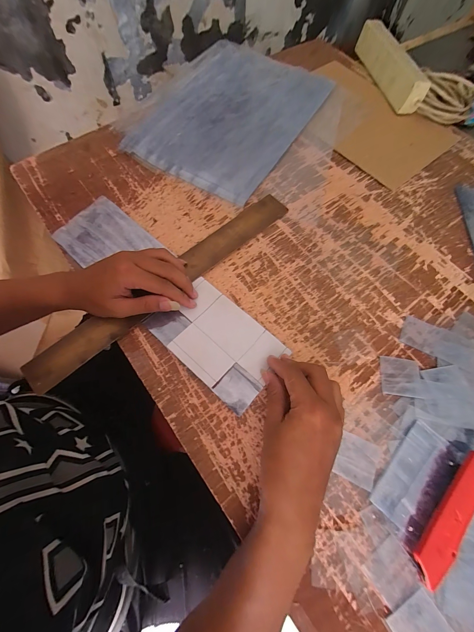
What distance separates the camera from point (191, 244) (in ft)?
1.30

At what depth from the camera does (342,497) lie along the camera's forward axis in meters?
0.28

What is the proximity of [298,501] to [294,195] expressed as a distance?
0.43 meters

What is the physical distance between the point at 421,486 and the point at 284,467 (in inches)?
6.89

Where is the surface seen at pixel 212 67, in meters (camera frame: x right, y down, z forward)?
(-0.053, -0.527, 0.539)

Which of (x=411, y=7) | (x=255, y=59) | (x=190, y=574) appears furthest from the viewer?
(x=411, y=7)

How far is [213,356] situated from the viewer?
0.32m

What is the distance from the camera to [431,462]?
28.2 cm

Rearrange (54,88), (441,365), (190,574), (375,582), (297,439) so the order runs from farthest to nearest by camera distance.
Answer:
(54,88), (190,574), (441,365), (375,582), (297,439)

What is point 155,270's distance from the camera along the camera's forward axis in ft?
1.03

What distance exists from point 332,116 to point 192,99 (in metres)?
0.28

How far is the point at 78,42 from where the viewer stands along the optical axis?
25.78 inches

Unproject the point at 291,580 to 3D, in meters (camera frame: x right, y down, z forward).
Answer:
(0.046, 0.223, 0.215)

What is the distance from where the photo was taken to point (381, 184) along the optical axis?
0.45 m

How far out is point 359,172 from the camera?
46.1cm

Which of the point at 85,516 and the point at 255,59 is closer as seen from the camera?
the point at 85,516

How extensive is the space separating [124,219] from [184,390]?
289 millimetres

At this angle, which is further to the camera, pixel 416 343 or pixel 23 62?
pixel 23 62

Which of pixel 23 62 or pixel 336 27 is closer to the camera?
pixel 23 62

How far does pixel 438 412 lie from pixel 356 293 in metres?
0.17

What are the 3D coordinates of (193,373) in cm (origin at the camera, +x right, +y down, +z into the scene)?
(-5.5, 7.3, 32.3)

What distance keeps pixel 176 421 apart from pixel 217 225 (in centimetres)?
29.3

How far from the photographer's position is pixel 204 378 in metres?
0.31
